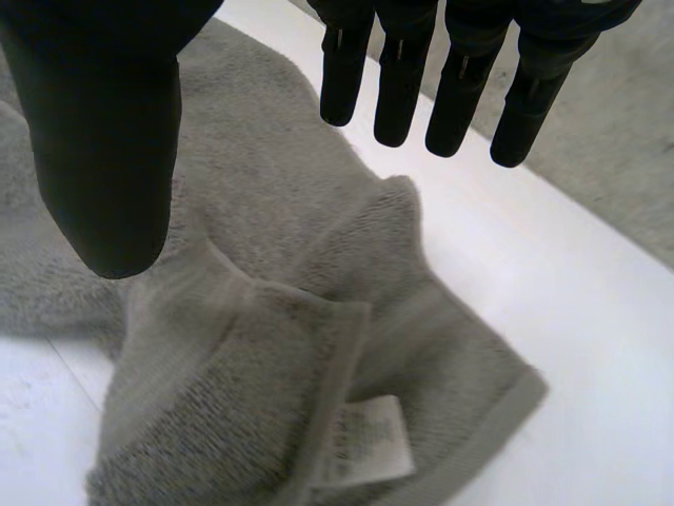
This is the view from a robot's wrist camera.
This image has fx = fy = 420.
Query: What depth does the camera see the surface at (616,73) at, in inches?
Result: Roughly 18 in from the viewpoint.
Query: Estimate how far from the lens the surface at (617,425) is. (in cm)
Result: It's 28 cm away.
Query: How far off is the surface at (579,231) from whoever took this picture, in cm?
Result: Approximately 47 cm.
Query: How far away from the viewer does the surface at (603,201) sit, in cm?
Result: I'd say 51 cm.
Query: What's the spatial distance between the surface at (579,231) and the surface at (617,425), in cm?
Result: Close to 25 cm.
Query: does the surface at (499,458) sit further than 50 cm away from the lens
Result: No.
